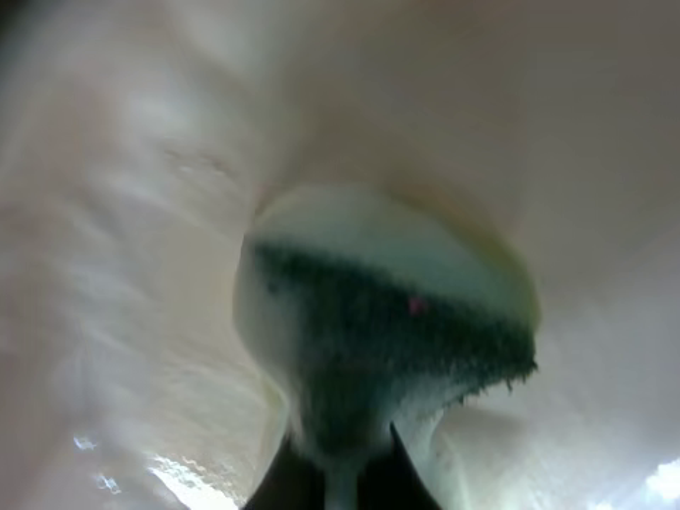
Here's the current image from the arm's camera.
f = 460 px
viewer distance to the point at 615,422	10 centimeters
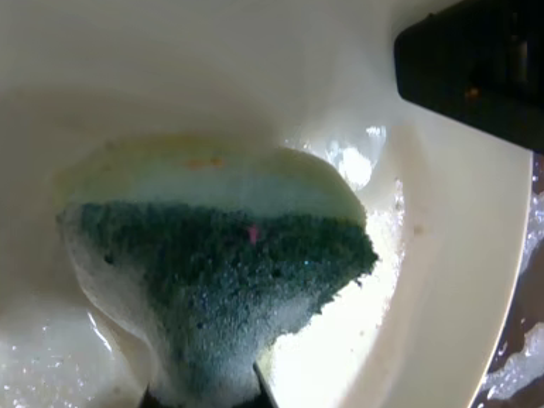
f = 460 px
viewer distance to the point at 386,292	12 centimeters
